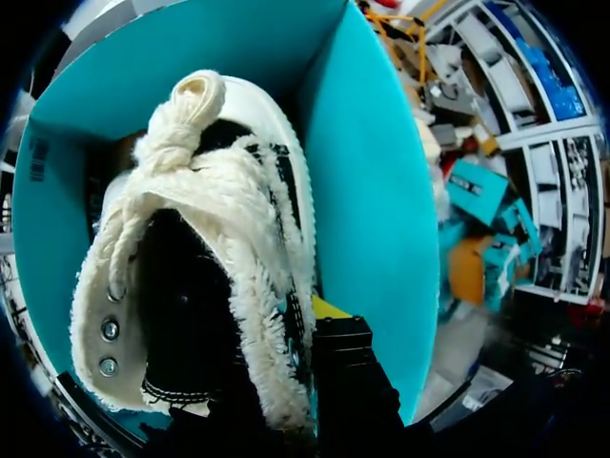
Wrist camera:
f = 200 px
Prompt: From the camera, how far is point x=451, y=348? Give it in cm.
Response: 126.3 cm

Prompt: Find the depth of point x=436, y=239. Give it in cm.
Response: 7.3 cm

Prompt: Has point x=360, y=122 got more than 20 cm of space between it and the camera? (Y/N)
Response: N

